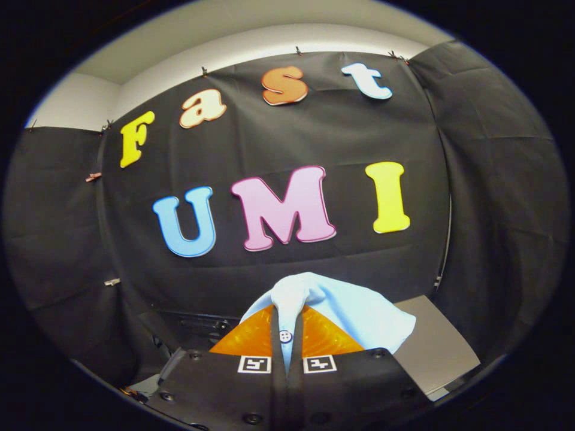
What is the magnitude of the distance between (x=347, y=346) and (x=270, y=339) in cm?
4.2

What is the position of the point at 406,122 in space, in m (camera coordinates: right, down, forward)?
(0.499, -0.458, 0.625)

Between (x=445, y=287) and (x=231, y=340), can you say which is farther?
(x=445, y=287)

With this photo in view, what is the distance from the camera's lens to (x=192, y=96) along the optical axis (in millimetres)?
714

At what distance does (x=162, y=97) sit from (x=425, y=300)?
5.827 feet

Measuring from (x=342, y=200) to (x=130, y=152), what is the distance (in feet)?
3.69

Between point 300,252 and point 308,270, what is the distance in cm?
8.9

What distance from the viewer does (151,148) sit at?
2.474 feet

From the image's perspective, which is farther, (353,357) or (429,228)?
(429,228)

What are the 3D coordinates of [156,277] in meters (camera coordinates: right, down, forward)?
(-0.683, 0.358, 0.803)

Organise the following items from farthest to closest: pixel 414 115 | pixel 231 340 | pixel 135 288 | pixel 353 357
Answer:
1. pixel 135 288
2. pixel 414 115
3. pixel 231 340
4. pixel 353 357

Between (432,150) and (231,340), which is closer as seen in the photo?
(231,340)

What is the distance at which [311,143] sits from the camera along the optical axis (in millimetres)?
688

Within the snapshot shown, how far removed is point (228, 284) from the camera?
764mm

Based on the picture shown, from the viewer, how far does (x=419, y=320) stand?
0.52 meters

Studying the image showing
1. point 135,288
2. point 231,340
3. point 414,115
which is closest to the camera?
point 231,340

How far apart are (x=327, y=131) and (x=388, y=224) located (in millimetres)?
469

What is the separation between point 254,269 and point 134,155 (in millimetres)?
926

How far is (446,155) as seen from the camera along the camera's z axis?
59.5 centimetres

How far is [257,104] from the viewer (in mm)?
691

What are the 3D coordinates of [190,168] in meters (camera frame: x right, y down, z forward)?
(-0.409, -0.232, 0.741)

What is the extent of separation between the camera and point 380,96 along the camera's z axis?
2.027 feet

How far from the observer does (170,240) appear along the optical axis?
77.6 cm
